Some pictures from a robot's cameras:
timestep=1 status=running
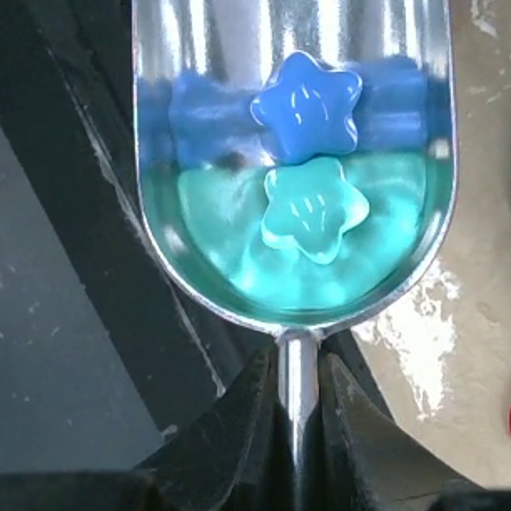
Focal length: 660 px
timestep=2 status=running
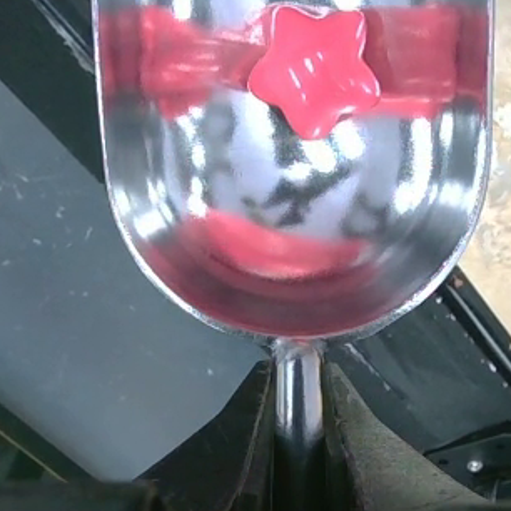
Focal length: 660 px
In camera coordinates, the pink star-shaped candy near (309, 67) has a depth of 0.12 m.
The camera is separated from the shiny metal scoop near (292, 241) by 0.12 m.
